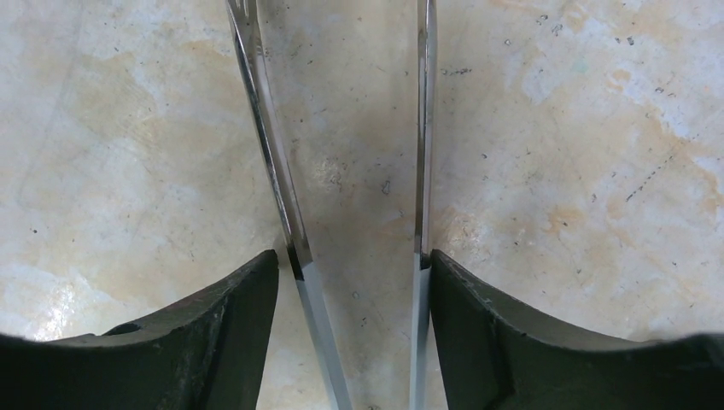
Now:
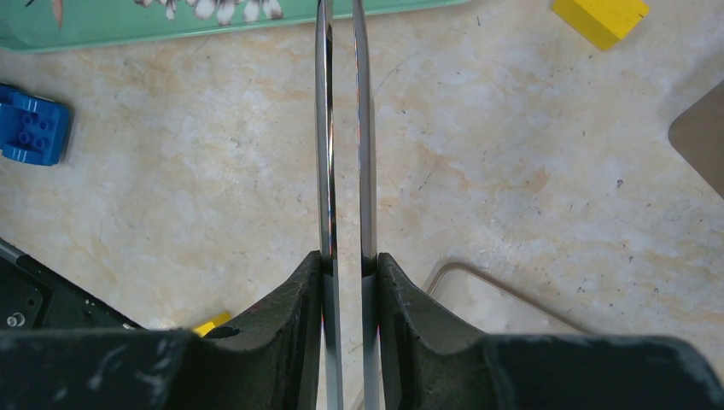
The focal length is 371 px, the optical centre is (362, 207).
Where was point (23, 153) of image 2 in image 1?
out of view
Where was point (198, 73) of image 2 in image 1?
out of view
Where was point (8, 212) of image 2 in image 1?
out of view
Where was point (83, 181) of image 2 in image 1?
out of view
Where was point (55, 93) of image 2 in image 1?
out of view
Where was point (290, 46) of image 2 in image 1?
out of view
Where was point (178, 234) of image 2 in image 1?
[107, 230]
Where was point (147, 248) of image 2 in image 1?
[32, 252]
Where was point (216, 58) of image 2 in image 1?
out of view
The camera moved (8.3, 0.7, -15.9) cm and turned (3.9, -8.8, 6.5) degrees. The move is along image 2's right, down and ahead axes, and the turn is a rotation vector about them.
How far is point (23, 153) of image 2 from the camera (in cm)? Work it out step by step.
Match in image 1: out of view, so can't triangulate
Estimated depth ≈ 30.8 cm
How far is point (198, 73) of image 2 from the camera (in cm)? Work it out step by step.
Match in image 1: out of view, so can't triangulate
Estimated depth ≈ 30.9 cm
